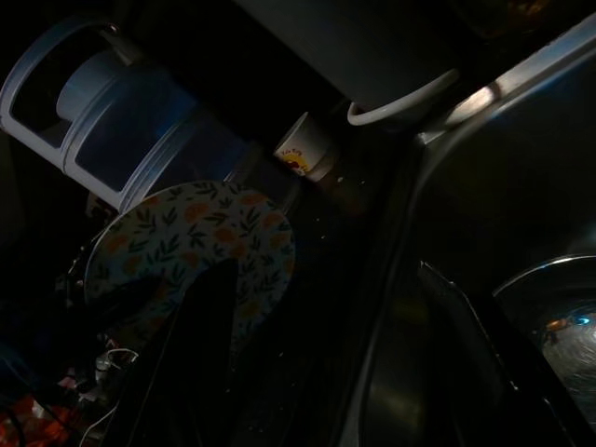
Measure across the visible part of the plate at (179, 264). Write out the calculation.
Actual span ≈ 19.6 cm
Opposite edges: (88, 263), (293, 267)
Span in the image = √((293 − 88)² + (267 − 263)²) = 205 px
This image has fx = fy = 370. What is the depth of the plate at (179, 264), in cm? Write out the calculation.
Depth = focal length × actual span ÷ span in the image = 370 × 19.6 ÷ 205 = 35.4 cm
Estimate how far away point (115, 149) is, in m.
0.54
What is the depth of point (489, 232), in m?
0.38
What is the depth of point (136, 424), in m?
0.06
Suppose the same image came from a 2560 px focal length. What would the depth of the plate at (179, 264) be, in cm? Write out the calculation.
Depth = focal length × actual span ÷ span in the image = 2560 × 19.6 ÷ 205 = 244.8 cm
